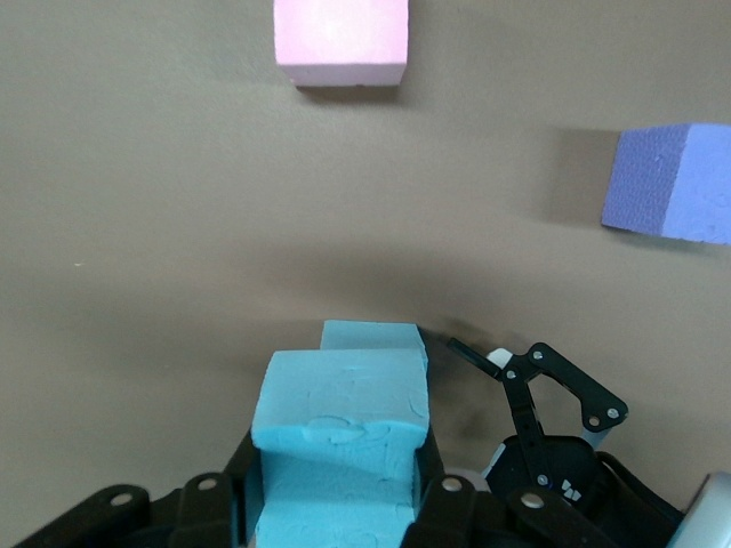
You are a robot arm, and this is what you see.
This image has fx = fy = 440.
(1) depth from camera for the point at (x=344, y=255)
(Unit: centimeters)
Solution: Estimated at 28.8 centimeters.
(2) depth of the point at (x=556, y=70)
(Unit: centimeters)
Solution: About 26.4 centimeters from the camera.
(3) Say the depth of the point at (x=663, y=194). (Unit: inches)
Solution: The depth is 9.0 inches.
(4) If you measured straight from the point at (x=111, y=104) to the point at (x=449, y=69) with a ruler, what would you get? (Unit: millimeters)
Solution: Estimated: 203 millimeters.
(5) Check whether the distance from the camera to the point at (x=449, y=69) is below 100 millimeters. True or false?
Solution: false
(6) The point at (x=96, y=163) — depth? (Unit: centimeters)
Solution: 27.0 centimeters or so.
